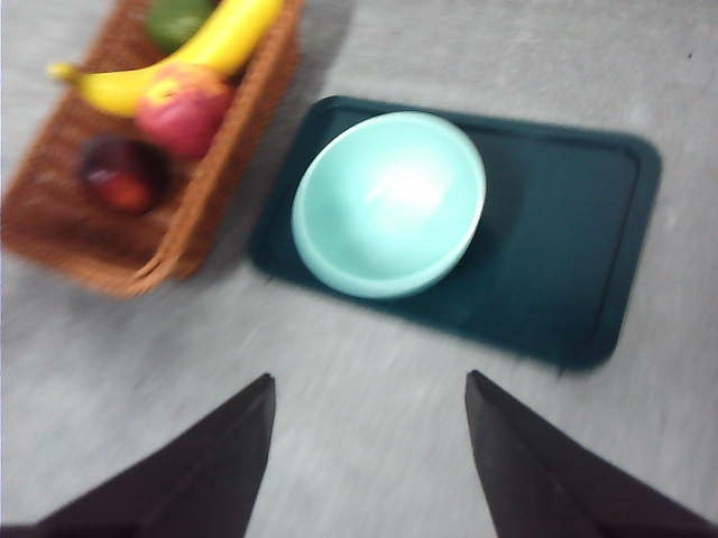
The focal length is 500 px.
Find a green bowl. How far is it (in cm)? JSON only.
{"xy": [387, 207], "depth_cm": 37.4}
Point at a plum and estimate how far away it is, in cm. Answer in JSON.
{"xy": [123, 170], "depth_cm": 39.5}
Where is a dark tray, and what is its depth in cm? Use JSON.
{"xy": [540, 286], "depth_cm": 32.7}
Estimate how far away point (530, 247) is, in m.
0.338
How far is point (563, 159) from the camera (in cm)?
35.4
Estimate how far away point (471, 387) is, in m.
0.114
